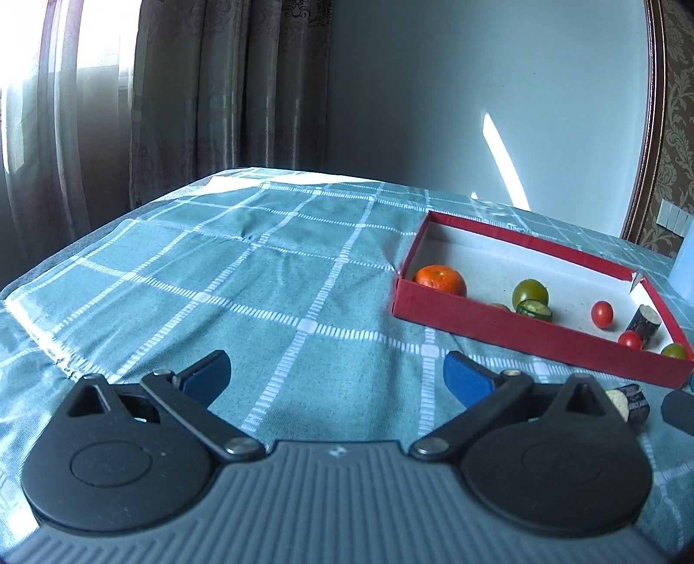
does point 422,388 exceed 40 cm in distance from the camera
no
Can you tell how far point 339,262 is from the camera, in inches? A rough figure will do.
12 in
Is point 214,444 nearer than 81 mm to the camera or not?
yes
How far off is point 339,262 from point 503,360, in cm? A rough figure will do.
17 cm
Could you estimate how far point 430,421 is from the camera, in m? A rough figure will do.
0.16 m
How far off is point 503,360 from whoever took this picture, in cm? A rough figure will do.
21 cm
